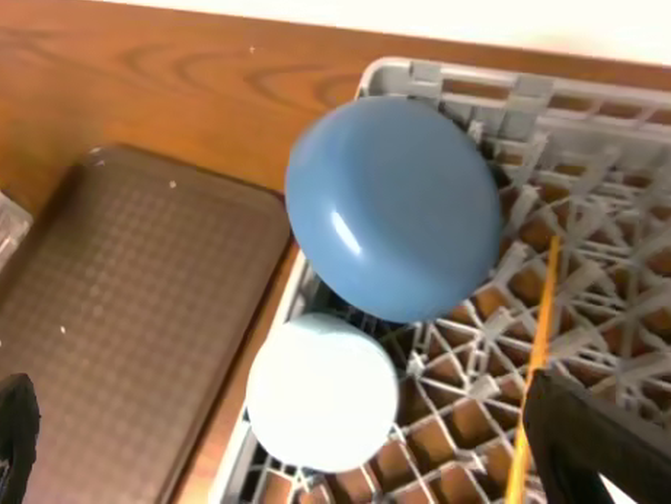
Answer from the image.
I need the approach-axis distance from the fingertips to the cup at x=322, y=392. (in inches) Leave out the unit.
7.2
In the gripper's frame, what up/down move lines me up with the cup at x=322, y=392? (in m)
0.161 down
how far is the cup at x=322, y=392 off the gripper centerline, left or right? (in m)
0.025 right
